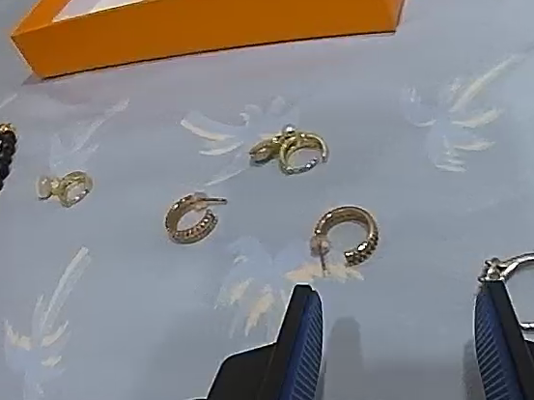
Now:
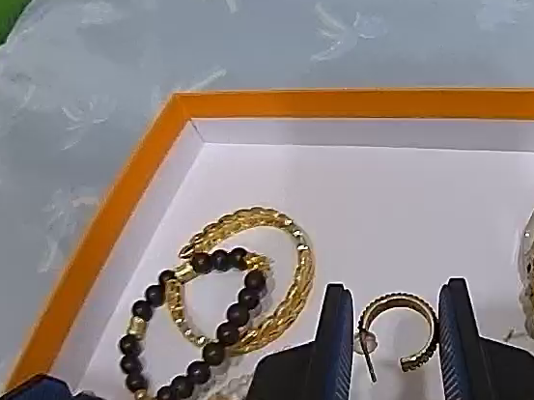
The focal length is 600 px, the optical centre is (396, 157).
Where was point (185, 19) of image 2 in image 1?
out of view
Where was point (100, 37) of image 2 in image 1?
out of view
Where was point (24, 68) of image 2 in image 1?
out of view
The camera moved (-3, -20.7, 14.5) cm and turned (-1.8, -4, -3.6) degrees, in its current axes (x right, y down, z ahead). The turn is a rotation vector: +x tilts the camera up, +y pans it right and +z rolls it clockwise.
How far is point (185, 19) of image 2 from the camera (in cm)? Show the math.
Same point in image 1: out of view, so can't triangulate
Estimated depth ≈ 33.0 cm
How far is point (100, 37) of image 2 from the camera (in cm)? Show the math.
Same point in image 1: out of view, so can't triangulate
Estimated depth ≈ 34.7 cm
